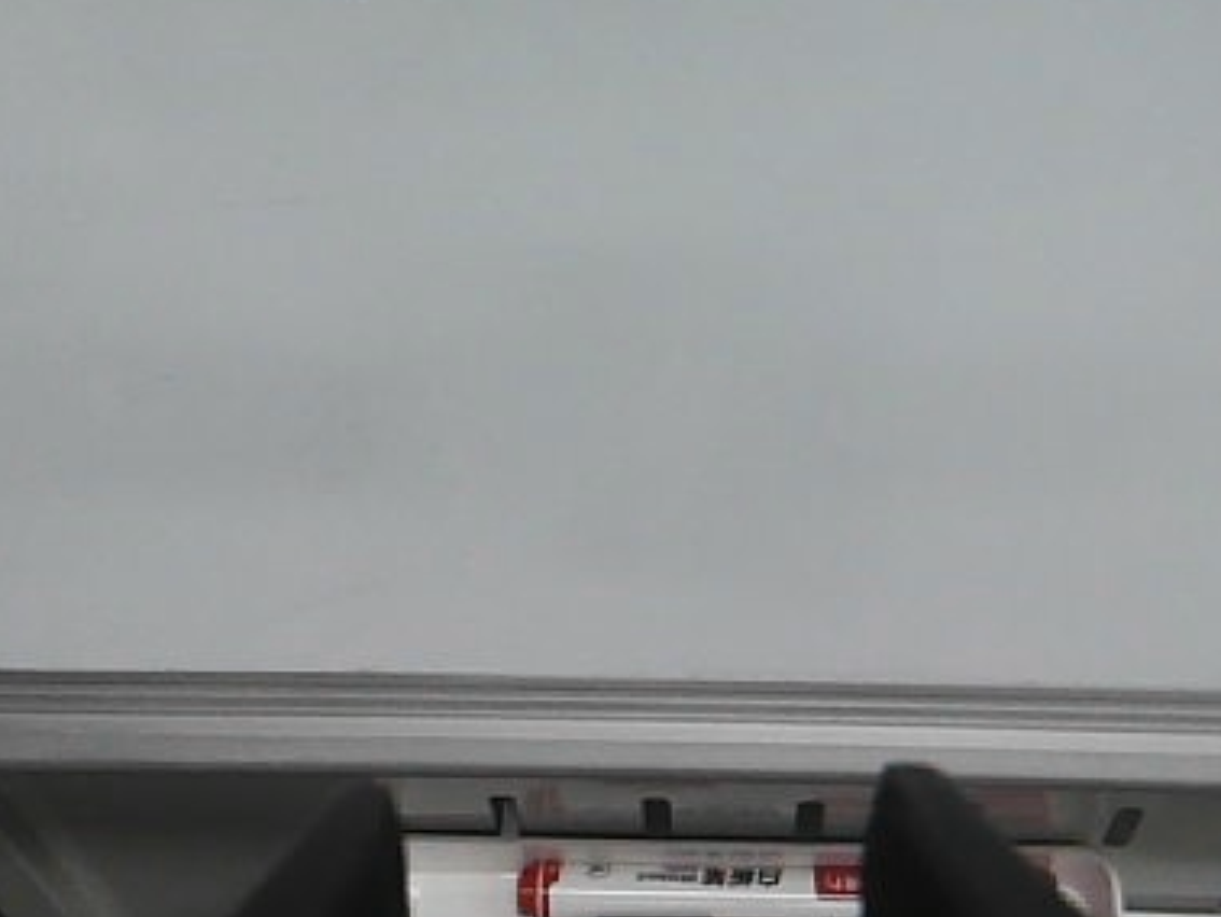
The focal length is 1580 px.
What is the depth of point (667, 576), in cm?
28.4
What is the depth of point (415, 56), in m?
0.244
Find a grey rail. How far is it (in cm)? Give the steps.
Location: (631, 724)
Endpoints: (629, 768), (630, 684)
Size in pixels = √((630 − 629)² + (768 − 684)²) = 84 px
Real size ≈ 1.5 cm
Distance from the camera = focal length × real size / size in pixels = 1580 × 1.5 / 84 = 28.2 cm
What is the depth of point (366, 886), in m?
0.097
